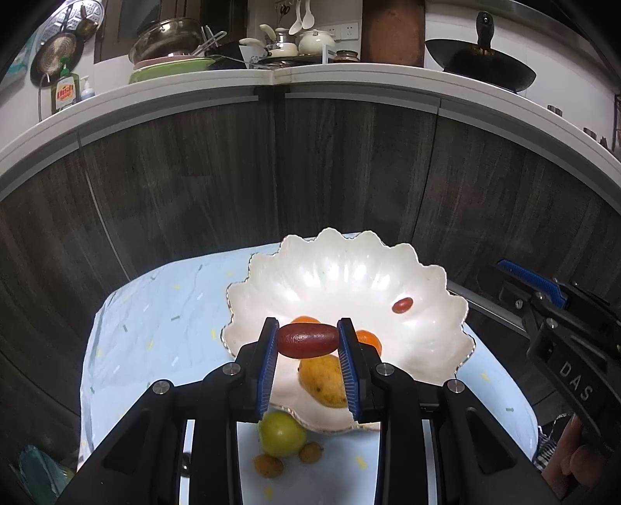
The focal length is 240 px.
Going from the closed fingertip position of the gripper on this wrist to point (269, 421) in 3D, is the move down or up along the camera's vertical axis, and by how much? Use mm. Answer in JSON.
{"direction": "down", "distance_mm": 106}

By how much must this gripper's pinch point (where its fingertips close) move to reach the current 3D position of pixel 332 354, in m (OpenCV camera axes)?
(0.026, 0.060, 0.105)

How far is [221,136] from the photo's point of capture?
0.44m

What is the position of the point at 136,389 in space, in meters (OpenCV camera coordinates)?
(-0.214, 0.157, 0.210)

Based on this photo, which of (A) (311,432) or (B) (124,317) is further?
(B) (124,317)

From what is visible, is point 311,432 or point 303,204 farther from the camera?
point 303,204

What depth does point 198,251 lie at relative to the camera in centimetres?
52.2

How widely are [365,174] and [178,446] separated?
49.6 centimetres

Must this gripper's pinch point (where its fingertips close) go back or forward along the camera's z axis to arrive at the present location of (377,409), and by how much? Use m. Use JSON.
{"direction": "back", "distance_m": 0.071}

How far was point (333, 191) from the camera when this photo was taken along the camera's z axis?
1.732 feet

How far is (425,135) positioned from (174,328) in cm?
50.3

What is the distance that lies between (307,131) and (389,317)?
0.43 m

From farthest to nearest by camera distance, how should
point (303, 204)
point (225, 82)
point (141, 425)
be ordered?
point (303, 204)
point (225, 82)
point (141, 425)

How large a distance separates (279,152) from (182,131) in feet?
0.89

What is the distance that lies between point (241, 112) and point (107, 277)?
453 mm

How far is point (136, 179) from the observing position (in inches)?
13.13

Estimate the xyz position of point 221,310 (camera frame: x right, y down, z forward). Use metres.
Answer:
(-0.125, 0.069, 0.324)

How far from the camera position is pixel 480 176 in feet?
0.99

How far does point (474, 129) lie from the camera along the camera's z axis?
269 millimetres

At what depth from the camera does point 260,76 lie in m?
0.41

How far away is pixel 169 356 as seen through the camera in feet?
0.84

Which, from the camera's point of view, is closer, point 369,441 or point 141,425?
point 141,425

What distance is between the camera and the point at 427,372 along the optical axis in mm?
224

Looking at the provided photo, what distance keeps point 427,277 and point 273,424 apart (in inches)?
10.55

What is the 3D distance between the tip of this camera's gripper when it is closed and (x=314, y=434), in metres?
0.16

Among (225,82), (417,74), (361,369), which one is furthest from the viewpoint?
(225,82)

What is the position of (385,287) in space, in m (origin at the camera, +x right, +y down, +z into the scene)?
(0.116, 0.036, 0.343)
